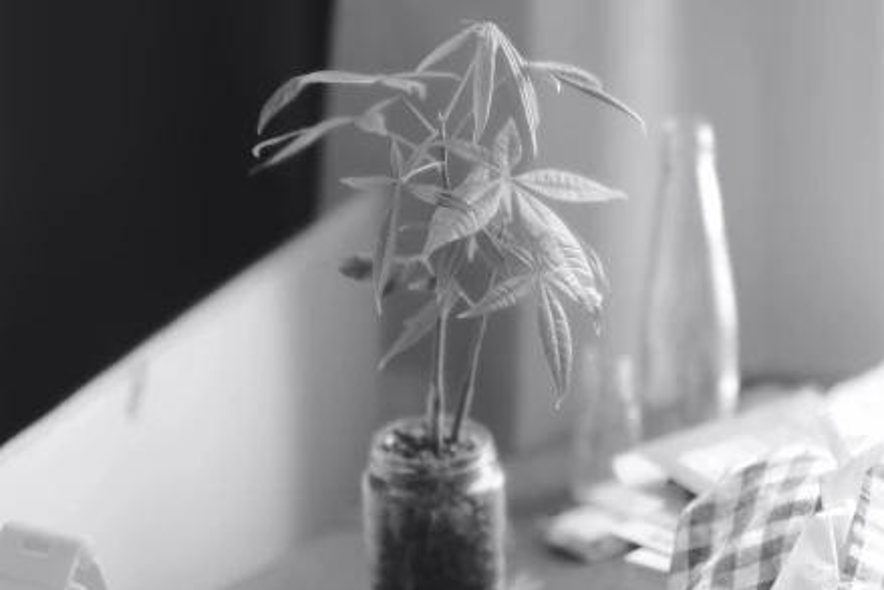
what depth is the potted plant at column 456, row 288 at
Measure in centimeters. 165.4 cm.
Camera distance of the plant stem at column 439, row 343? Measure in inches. 66.2 in.
